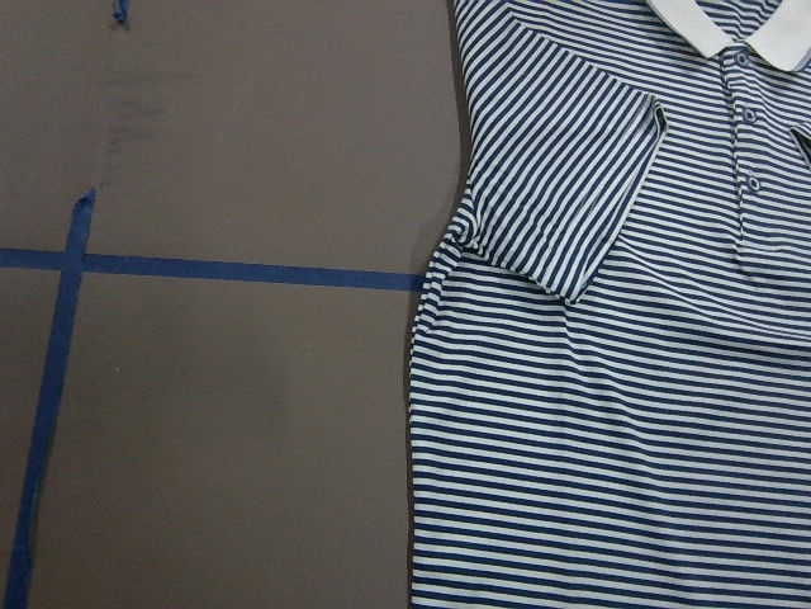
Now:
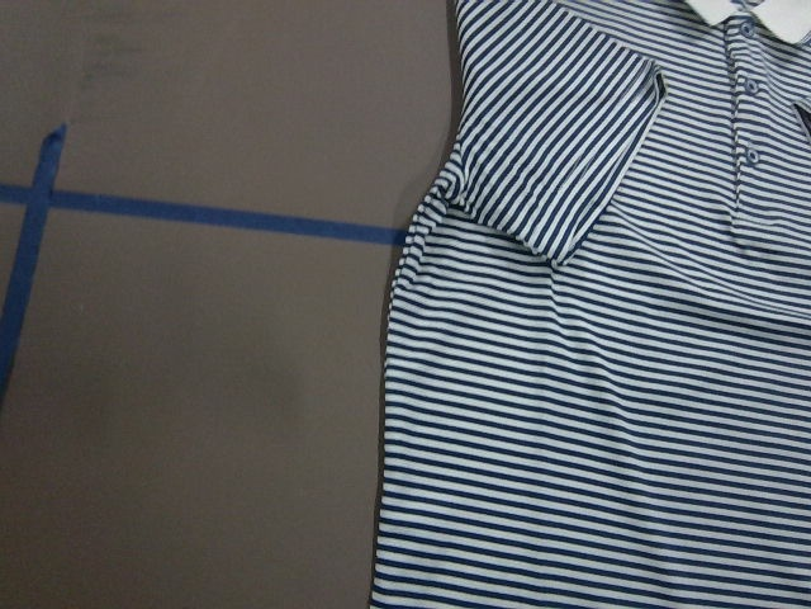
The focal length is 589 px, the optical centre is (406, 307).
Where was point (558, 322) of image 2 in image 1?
[573, 359]
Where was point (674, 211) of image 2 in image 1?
[680, 242]
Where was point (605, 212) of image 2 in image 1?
[613, 247]
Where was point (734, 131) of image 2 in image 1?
[734, 160]
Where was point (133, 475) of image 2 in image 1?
[174, 529]
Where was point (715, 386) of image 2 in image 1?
[728, 413]
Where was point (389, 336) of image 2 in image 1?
[412, 382]
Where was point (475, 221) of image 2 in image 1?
[489, 263]
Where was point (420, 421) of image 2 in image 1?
[446, 465]
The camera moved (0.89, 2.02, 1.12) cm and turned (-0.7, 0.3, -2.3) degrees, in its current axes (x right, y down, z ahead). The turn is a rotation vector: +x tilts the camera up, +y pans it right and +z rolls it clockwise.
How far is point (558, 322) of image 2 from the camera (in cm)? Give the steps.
Match in image 1: (573, 359)
Lens distortion: small
Without the rotation = (573, 359) rotated by (0.7, -0.3, 2.3) degrees = (567, 358)
Disparity in y = 358 - 322 = 36 px
Pixels from centre = 358 - 307 = 51 px
Depth = (focal length · move down - pixels from centre · move ahead) / disparity = (589 · 2.02 - 51 · 1.12) / 36 = (1189.78 - 57.12) / 36 = 1132.66 / 36 = 31.5 cm
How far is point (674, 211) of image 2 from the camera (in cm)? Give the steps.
Match in image 1: (680, 242)
Lens distortion: small
Without the rotation = (680, 242) rotated by (0.7, -0.3, 2.3) degrees = (679, 246)
Disparity in y = 246 - 211 = 35 px
Pixels from centre = 246 - 307 = -61 px
Depth = (focal length · move down - pixels from centre · move ahead) / disparity = (589 · 2.02 - (-61) · 1.12) / 35 = (1189.78 - (-68.32)) / 35 = 1258.1 / 35 = 35.9 cm
